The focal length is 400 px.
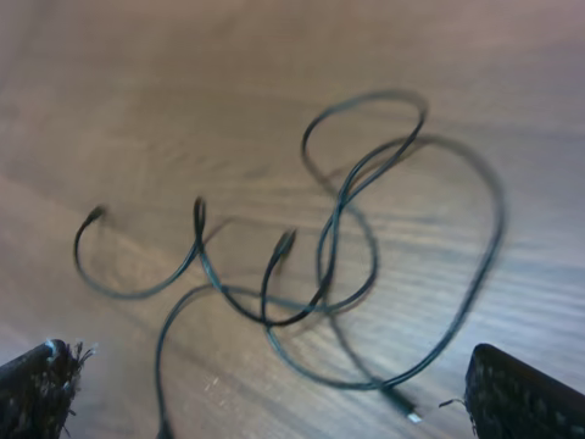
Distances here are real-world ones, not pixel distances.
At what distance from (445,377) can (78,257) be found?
0.429 m

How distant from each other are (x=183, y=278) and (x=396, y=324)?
0.716ft

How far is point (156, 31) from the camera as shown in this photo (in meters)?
0.587

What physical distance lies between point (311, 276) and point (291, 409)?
0.111 m

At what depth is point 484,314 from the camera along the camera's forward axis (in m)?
0.295

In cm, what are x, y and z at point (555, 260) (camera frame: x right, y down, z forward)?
(18.9, 2.9, 29.0)

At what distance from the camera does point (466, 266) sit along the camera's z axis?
1.020ft

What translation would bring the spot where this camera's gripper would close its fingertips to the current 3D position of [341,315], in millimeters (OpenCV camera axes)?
(45, 46, 239)

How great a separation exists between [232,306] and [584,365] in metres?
0.273

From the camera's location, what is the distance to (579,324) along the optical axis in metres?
0.272

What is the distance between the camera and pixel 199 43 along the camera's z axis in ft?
1.756

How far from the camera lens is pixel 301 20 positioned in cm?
47.5

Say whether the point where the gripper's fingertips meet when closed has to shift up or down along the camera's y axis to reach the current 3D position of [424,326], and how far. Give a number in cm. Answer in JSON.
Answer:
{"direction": "down", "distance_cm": 4.7}

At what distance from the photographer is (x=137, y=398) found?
15.04 inches

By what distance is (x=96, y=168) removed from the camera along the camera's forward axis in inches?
20.80

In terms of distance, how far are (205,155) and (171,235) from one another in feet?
0.332

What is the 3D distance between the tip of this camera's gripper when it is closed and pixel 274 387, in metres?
0.263

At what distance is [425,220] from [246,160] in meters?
0.199

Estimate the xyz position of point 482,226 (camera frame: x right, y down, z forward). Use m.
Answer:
(0.149, 0.005, 0.317)

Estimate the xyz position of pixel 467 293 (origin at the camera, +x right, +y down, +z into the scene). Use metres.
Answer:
(0.132, 0.056, 0.304)

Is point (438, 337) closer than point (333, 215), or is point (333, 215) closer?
point (438, 337)

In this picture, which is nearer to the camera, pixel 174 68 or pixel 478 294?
pixel 478 294

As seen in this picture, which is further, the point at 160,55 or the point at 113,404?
the point at 160,55

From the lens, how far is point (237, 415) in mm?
339

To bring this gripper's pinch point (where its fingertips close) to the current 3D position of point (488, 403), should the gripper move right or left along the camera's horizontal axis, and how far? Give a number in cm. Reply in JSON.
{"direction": "right", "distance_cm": 4.8}

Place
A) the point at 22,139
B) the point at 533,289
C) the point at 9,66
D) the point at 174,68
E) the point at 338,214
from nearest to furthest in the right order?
the point at 533,289, the point at 338,214, the point at 174,68, the point at 22,139, the point at 9,66

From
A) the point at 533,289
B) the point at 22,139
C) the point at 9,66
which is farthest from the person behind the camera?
the point at 9,66
